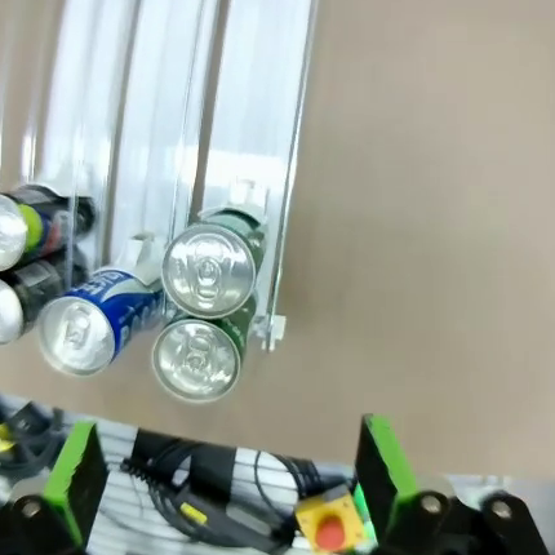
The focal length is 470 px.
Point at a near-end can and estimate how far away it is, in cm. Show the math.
Position in the image: (211, 270)
Edge pixels: (168, 248), (256, 274)
Apparent size = sqrt((256 - 168)^2 + (274 - 248)^2) = 92 px
Physical size ≈ 4.9 cm
Depth = focal length * physical size / apparent size = 470 * 4.9 / 92 = 25.0 cm
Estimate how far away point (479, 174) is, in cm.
35.1
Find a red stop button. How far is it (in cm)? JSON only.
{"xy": [324, 522], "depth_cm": 53.4}
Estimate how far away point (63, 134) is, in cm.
37.7
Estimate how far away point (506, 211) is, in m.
0.355
